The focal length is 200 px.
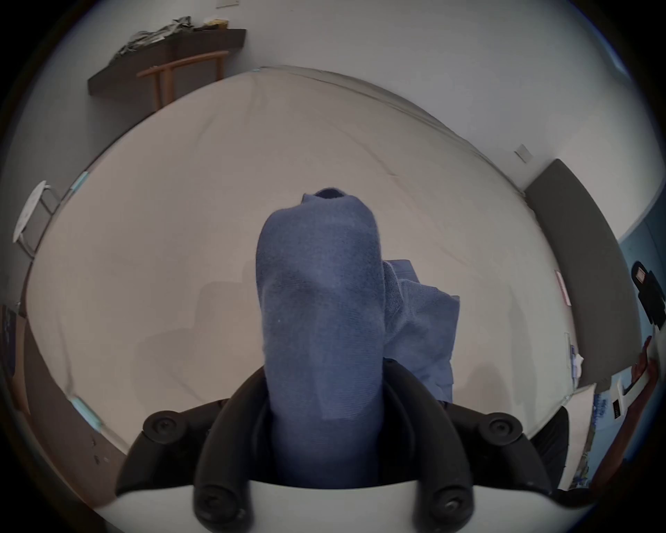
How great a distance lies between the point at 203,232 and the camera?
7.25 inches

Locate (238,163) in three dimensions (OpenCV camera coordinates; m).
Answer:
(-0.139, -0.152, 0.243)

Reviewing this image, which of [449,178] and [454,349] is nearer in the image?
[454,349]

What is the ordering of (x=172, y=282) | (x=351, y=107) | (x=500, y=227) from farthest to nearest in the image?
(x=351, y=107) → (x=500, y=227) → (x=172, y=282)

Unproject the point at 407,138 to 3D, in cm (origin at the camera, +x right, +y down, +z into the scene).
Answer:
(22.0, -38.6, 48.4)

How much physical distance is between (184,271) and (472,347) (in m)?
0.363

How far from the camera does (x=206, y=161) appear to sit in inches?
9.00

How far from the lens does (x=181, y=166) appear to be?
8.36 inches

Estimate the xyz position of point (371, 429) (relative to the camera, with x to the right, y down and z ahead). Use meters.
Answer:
(0.015, 0.064, 0.060)

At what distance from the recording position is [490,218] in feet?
1.427

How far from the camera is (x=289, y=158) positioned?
275 millimetres

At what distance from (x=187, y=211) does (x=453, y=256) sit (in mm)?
387

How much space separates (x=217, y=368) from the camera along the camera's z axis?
136 millimetres

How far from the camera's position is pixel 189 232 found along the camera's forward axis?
179 mm

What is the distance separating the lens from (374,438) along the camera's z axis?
0.197 ft

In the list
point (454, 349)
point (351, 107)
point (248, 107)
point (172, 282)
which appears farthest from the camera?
point (351, 107)

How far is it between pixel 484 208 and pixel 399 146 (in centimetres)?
30.3

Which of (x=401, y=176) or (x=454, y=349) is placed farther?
(x=401, y=176)

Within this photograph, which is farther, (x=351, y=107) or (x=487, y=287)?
(x=351, y=107)

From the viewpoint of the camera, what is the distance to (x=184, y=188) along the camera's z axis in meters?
0.199

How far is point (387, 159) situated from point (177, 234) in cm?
39.3

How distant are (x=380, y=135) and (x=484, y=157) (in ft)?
3.588

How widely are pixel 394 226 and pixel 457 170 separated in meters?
0.476
